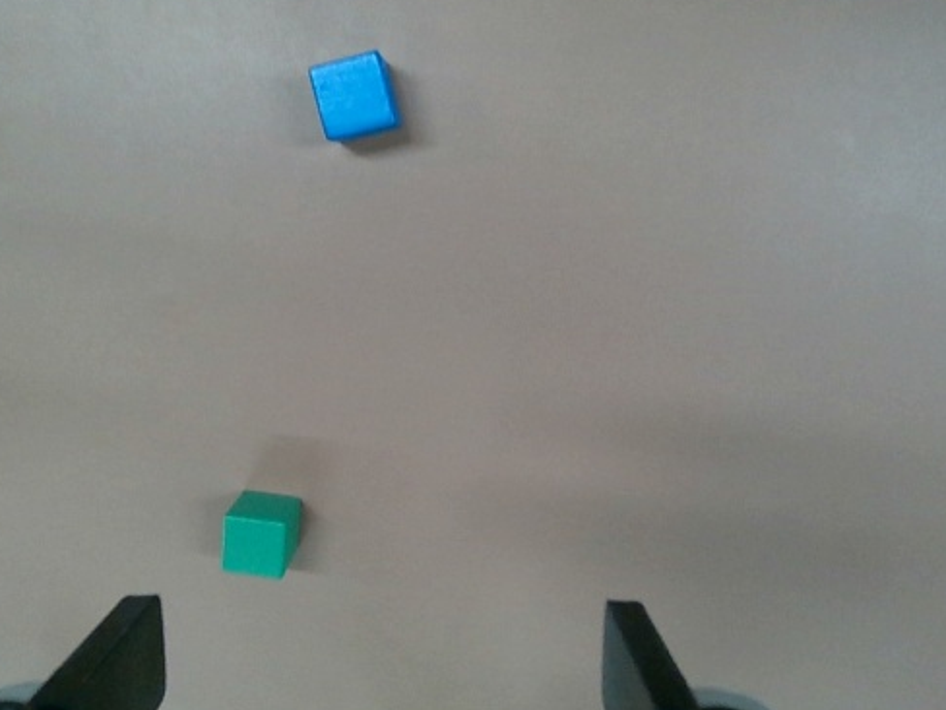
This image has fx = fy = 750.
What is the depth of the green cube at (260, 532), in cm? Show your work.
True size: about 6.3 cm
Opposite edges: (254, 575), (266, 493)
Size in pixels = sqrt((266 - 254)^2 + (575 - 493)^2) = 83 px
Distance from the camera = focal length * true size / size in pixels = 750 * 6.3 / 83 = 56.9 cm
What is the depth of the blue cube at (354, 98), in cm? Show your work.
True size: about 4.9 cm
Opposite edges: (345, 59), (364, 134)
Size in pixels = sqrt((364 - 345)^2 + (134 - 59)^2) = 77 px
Distance from the camera = focal length * true size / size in pixels = 750 * 4.9 / 77 = 47.7 cm
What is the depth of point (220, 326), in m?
0.585
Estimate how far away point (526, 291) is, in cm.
56.7
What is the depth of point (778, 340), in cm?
56.3
